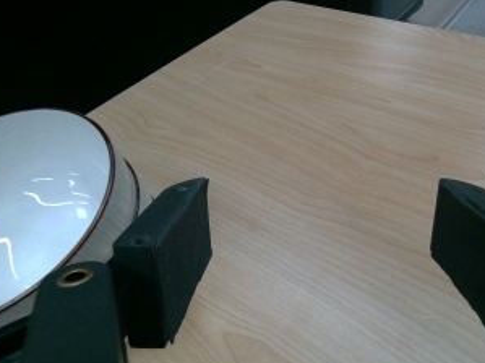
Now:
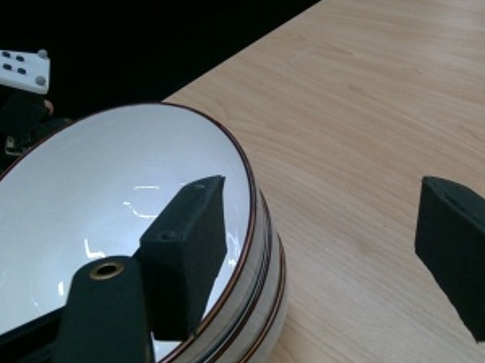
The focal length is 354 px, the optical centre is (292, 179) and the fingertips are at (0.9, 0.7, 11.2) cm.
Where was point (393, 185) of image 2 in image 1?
[282, 175]
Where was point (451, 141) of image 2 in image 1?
[334, 137]
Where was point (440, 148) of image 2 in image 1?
[324, 142]
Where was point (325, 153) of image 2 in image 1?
[228, 152]
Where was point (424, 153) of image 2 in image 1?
[310, 147]
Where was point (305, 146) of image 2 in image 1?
[212, 147]
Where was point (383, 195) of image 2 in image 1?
[273, 183]
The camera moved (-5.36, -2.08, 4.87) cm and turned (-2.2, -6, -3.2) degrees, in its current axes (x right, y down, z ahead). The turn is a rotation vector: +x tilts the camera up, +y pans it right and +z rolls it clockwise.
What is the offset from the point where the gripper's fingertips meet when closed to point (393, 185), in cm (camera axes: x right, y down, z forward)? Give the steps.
Match in image 1: (282, 175)
Lens distortion: small
Without the rotation = (282, 175) rotated by (2.2, 6, 3.2) degrees = (320, 162)
Disparity in x = 320 - 393 = -73 px
Pixels from centre = 320 - 292 = 28 px
Depth = (focal length * move right - pixels from centre * move ahead) / disparity = (354 * (-5.36) - 28 * 4.87) / (-73) = (-1897.44 - 136.36) / (-73) = -2033.8 / (-73) = 27.9 cm
Right of the camera = (x - centre x) * depth / focal length = (393 - 292) * 27.9 / 354 = 8.0 cm
Down from the camera = (y - centre y) * depth / focal length = (185 - 179) * 27.9 / 354 = 0.5 cm
Offset = (right, down, depth) - fingertips = (8.0, 0.5, 27.9) - (0.9, 0.7, 11.2) = (7.1, -0.2, 16.7) cm
Is that point where the fingertips would close? no
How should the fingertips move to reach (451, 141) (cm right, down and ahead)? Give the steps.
Match in image 1: (334, 137)
Lens distortion: small
Without the rotation = (334, 137) rotated by (2.2, 6, 3.2) degrees = (375, 126)
Disparity in x = 375 - 451 = -76 px
Pixels from centre = 375 - 292 = 83 px
Depth = (focal length * move right - pixels from centre * move ahead) / disparity = (354 * (-5.36) - 83 * 4.87) / (-76) = (-1897.44 - 404.21) / (-76) = -2301.65 / (-76) = 30.3 cm
Right of the camera = (x - centre x) * depth / focal length = (451 - 292) * 30.3 / 354 = 13.6 cm
Down from the camera = (y - centre y) * depth / focal length = (141 - 179) * 30.3 / 354 = -3.3 cm
Offset = (right, down, depth) - fingertips = (13.6, -3.3, 30.3) - (0.9, 0.7, 11.2) = (12.7, -4.0, 19.1) cm
Is that point where the fingertips would close? no
